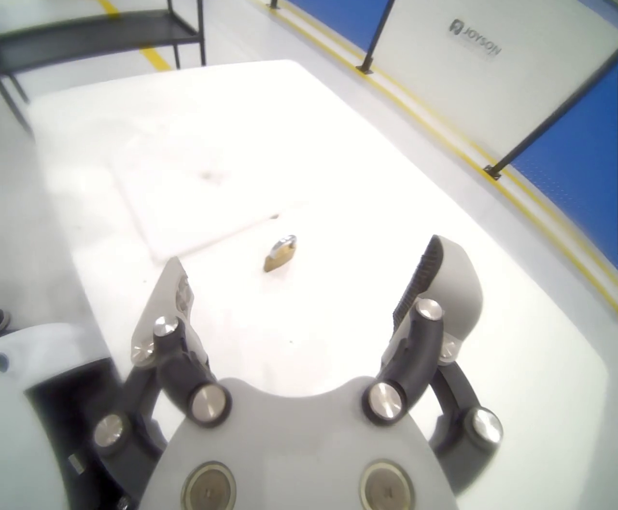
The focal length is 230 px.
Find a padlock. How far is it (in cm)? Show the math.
Location: (279, 254)
Endpoints: (263, 270), (296, 238)
Size in pixels = sqrt((296 - 263)**2 + (270 - 238)**2) = 46 px
Actual size ~ 6.1 cm
Distance = focal length * actual size / size in pixels = 230 * 6.1 / 46 = 30.5 cm
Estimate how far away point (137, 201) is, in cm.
30.7
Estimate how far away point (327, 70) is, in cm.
191.1
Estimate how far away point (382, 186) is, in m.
0.444
